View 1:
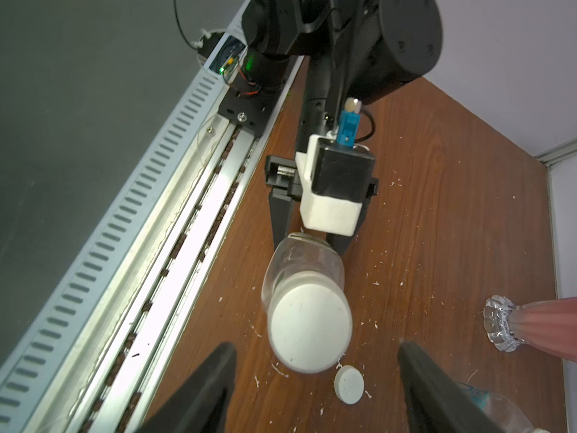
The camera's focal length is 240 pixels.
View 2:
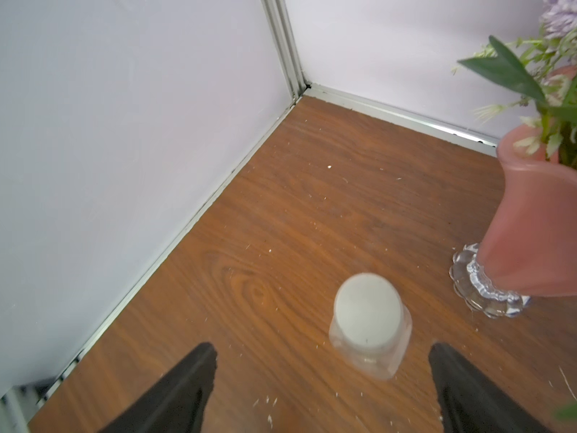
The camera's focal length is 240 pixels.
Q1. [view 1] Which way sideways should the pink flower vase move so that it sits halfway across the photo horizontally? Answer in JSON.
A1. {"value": "left"}

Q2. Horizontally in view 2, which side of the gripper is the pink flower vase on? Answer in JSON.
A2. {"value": "right"}

